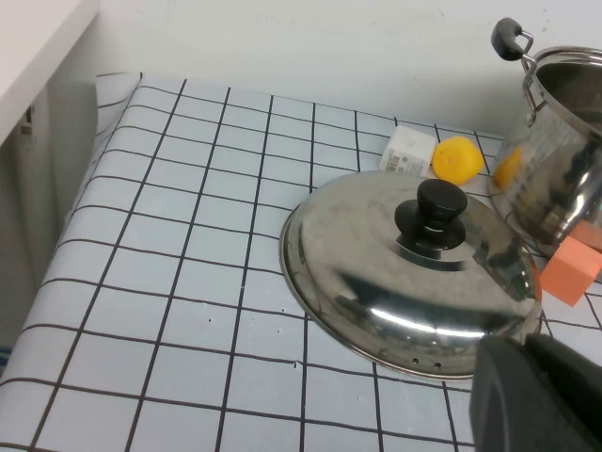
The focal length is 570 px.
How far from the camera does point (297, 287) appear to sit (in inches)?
17.49

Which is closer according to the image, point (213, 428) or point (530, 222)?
point (213, 428)

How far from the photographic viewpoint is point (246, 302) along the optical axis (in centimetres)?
43.3

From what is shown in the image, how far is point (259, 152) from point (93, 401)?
1.070ft

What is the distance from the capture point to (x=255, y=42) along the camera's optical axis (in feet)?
2.218

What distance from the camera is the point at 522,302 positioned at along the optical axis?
0.435 meters

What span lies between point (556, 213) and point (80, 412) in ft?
1.403

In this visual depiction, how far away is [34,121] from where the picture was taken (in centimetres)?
66.9

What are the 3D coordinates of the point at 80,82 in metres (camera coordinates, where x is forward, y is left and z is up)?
(0.708, 0.268, 0.187)

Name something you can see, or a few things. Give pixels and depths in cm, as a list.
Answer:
- pot [556, 180]: 51.5 cm

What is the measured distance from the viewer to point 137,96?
64.0 cm

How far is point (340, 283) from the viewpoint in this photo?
417 millimetres

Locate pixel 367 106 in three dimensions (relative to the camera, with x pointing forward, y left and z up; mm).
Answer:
(727, -89, 162)

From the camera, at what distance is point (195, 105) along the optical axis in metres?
0.649

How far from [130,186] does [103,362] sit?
0.630 ft

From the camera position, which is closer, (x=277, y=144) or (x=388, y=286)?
(x=388, y=286)

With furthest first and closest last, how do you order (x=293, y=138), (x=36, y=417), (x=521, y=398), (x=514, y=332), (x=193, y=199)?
(x=293, y=138)
(x=193, y=199)
(x=514, y=332)
(x=36, y=417)
(x=521, y=398)

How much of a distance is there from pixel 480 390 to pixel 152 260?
372 mm
